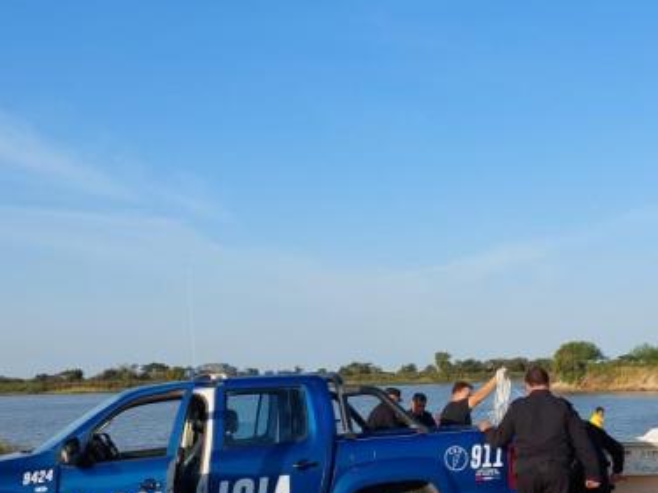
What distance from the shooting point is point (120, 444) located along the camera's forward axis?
826 cm

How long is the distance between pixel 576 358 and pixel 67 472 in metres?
68.6

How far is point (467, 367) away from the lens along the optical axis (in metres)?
62.3

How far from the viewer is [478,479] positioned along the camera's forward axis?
8.44 meters

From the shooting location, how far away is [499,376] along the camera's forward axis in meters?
11.2

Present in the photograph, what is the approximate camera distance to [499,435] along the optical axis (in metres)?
8.22

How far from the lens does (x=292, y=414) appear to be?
8.29 m

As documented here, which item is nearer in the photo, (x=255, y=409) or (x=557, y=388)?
(x=255, y=409)

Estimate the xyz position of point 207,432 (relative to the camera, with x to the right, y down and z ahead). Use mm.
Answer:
(-947, 1463, 7996)

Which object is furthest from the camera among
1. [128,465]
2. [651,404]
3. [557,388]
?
[557,388]

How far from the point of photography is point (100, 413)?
314 inches

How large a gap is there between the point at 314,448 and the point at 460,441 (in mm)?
1273

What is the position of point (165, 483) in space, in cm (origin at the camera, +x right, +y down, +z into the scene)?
(-122, 178, 766)

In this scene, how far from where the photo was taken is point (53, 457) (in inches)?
302

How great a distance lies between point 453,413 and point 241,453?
3678 mm

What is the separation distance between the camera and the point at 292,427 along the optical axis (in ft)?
27.0

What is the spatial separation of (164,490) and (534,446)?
2919 millimetres

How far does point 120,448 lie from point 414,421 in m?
2.46

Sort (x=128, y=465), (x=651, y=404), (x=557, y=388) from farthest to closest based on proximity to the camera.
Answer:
(x=557, y=388), (x=651, y=404), (x=128, y=465)

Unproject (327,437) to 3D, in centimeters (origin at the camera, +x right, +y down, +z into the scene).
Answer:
(-2, 155, 819)

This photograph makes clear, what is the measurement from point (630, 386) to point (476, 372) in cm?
1681

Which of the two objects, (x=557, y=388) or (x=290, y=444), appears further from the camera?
(x=557, y=388)
